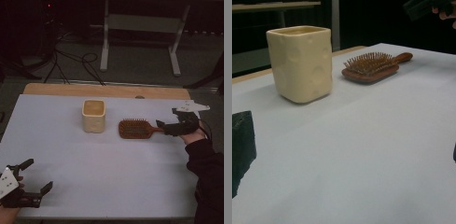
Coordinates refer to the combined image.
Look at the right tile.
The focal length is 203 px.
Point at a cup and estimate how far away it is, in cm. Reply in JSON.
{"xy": [301, 63], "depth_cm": 29.9}
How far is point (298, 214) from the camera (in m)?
0.168
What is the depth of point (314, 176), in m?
0.203
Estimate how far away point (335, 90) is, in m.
0.390
